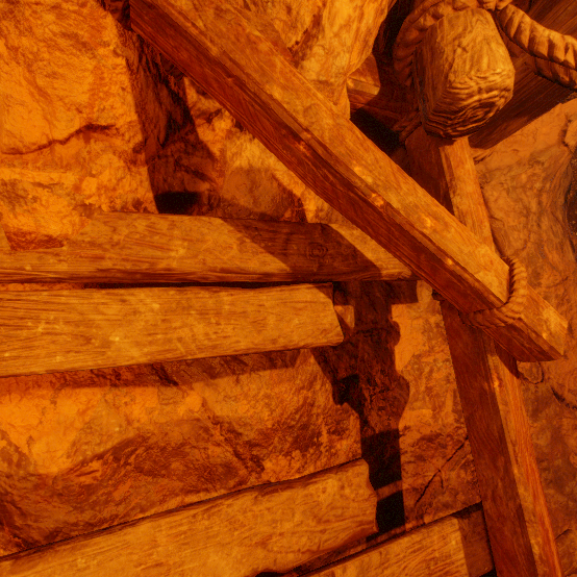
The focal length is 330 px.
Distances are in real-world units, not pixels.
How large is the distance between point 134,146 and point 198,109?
351mm

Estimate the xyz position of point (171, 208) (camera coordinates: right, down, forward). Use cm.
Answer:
(-49, -33, 141)

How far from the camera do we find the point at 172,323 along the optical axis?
111cm

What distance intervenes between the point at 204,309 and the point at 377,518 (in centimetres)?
156

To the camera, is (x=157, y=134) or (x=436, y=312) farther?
(x=436, y=312)

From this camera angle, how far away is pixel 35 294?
99cm

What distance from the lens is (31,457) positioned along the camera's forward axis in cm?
105

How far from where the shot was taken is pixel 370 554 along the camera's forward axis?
3.84 ft

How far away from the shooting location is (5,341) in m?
0.93

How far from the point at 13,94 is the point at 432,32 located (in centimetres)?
142

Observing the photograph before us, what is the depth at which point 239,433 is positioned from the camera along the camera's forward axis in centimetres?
140

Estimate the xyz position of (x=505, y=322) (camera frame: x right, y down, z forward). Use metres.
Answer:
(0.75, 0.12, 1.14)

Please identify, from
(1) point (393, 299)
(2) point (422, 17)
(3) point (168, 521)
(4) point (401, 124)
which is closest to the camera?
(3) point (168, 521)

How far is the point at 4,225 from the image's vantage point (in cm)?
100

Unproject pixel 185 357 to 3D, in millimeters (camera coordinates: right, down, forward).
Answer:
(-345, 236, 1114)

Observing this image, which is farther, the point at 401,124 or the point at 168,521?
the point at 401,124

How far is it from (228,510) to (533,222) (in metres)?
2.69

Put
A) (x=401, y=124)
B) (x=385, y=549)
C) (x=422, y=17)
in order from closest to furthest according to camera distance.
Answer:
(x=385, y=549)
(x=422, y=17)
(x=401, y=124)

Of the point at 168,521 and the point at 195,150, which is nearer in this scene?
the point at 168,521

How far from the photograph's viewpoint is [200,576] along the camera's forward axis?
94 centimetres

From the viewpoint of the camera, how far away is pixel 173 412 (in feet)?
4.41

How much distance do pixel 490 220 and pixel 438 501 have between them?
187 cm

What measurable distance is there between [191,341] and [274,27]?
1.18 meters
